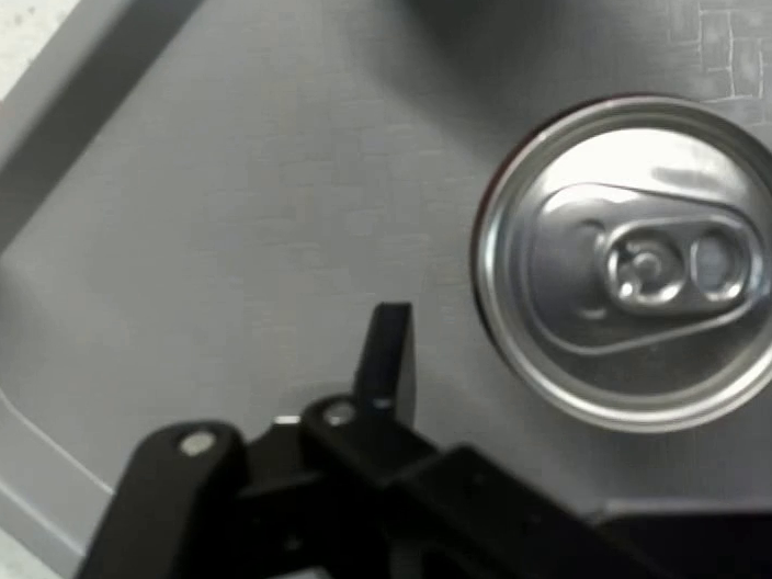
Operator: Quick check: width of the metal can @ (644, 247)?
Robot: about 6.6 centimeters
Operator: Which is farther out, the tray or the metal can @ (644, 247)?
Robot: the tray
